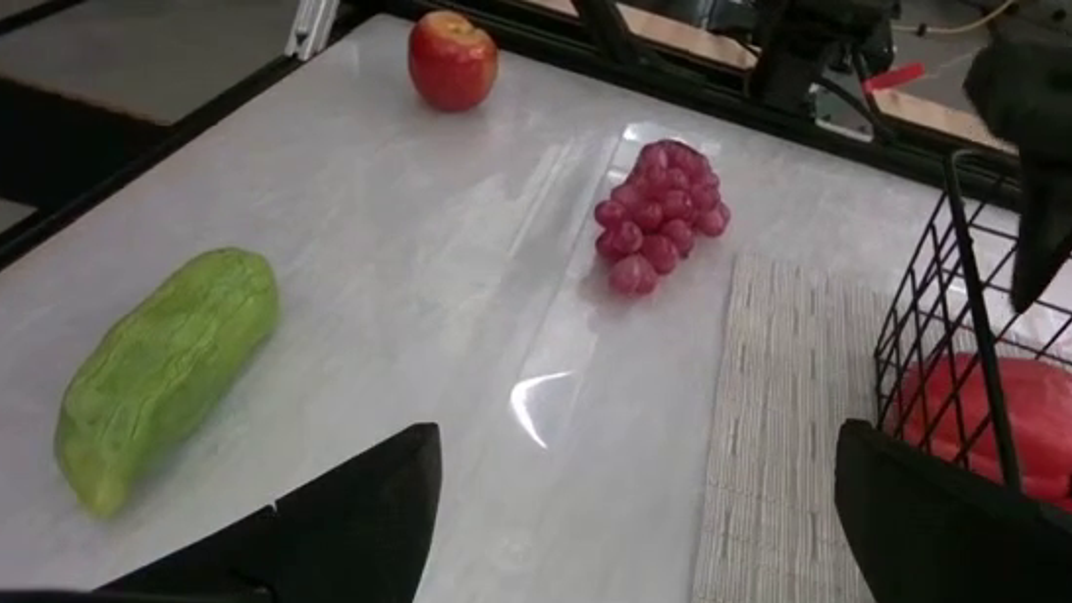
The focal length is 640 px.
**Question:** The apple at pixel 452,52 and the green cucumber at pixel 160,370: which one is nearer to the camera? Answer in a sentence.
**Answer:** Of the apple at pixel 452,52 and the green cucumber at pixel 160,370, the camera is closer to the green cucumber.

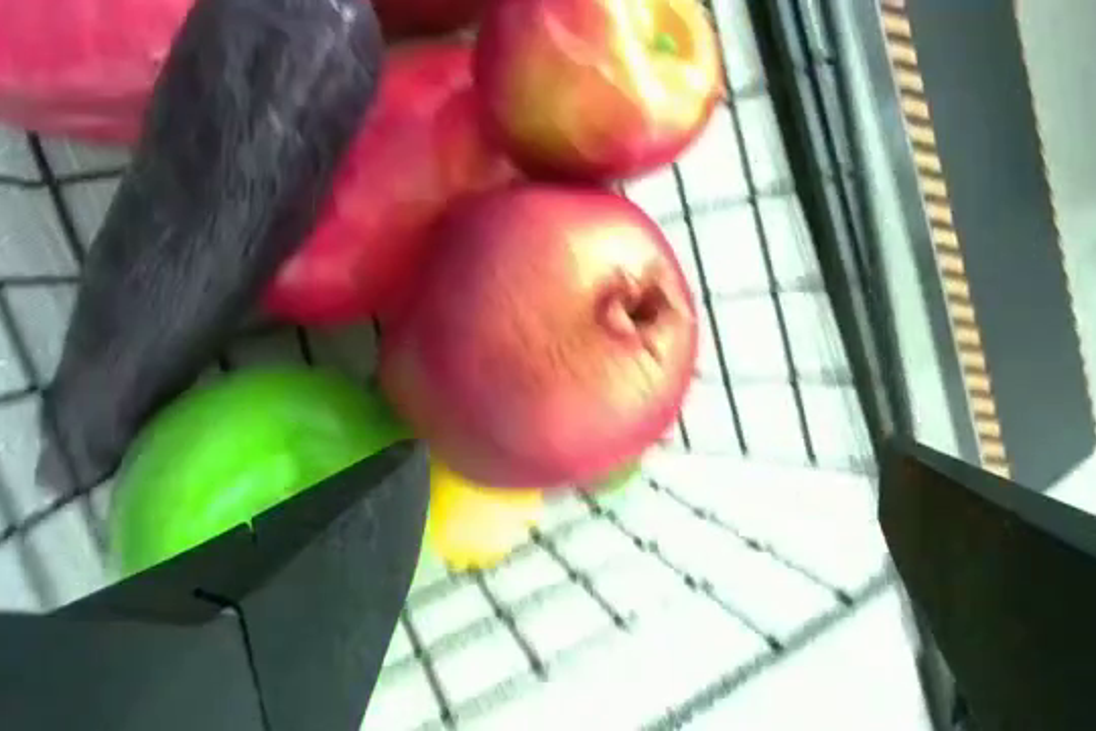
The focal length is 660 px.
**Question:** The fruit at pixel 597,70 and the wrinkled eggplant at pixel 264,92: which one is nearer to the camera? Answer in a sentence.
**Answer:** Of the fruit at pixel 597,70 and the wrinkled eggplant at pixel 264,92, the camera is closer to the wrinkled eggplant.

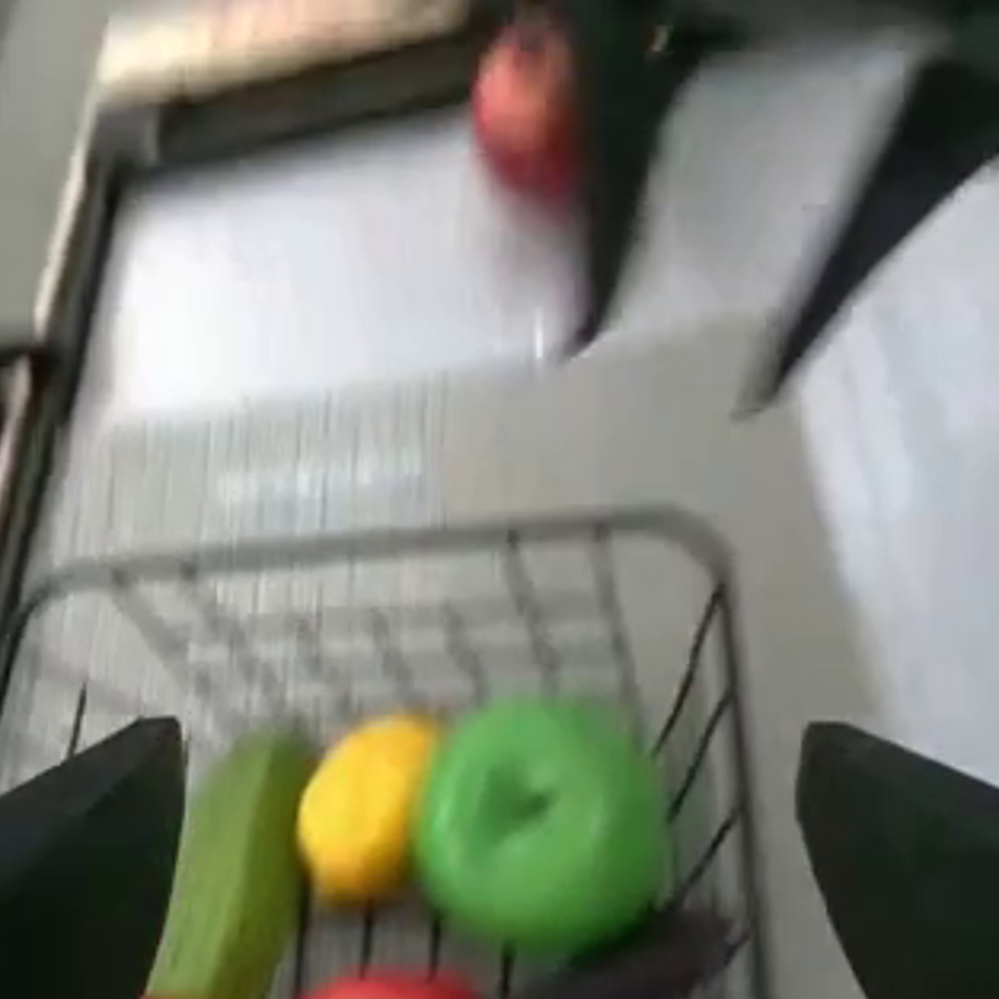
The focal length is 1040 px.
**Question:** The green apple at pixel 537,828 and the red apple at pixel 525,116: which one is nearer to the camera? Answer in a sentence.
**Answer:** Of the green apple at pixel 537,828 and the red apple at pixel 525,116, the camera is closer to the green apple.

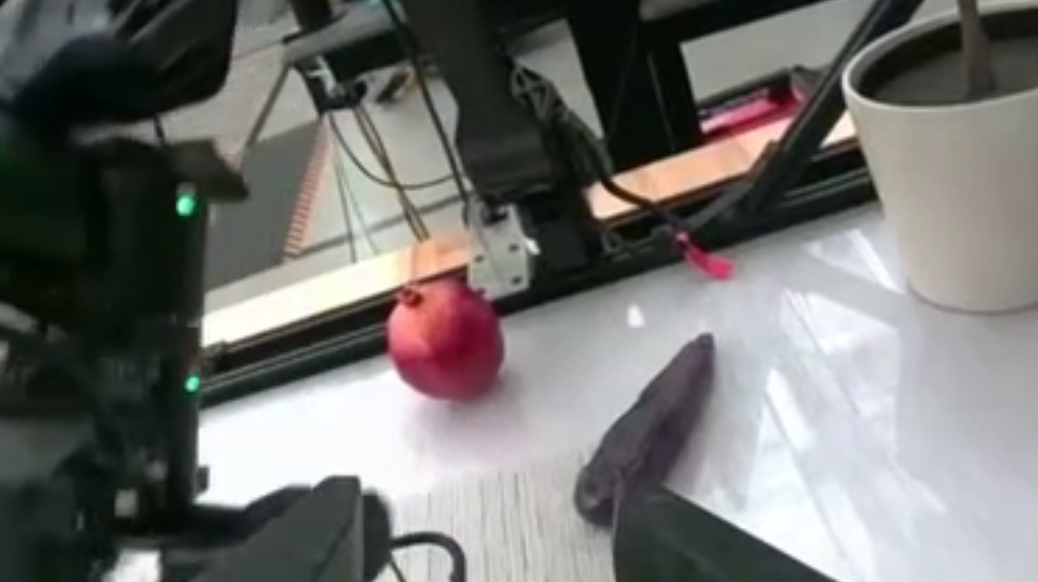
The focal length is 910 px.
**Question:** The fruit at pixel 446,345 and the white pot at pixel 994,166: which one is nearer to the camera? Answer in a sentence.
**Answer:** Of the fruit at pixel 446,345 and the white pot at pixel 994,166, the camera is closer to the white pot.

